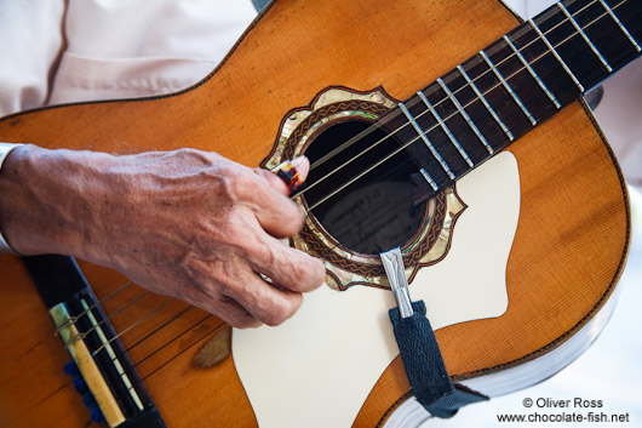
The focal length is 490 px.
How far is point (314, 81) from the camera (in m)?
0.302
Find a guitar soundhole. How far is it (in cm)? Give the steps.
Location: (367, 195)
Opposite edges: (330, 126), (391, 247)
Span in pixels = √((391 − 330)² + (247 − 126)²) = 136 px
True span ≈ 8.5 cm
Depth = focal length × true span / span in pixels = 490 × 8.5 / 136 = 30.6 cm
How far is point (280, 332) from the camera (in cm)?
27.9
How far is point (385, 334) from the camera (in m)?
0.281
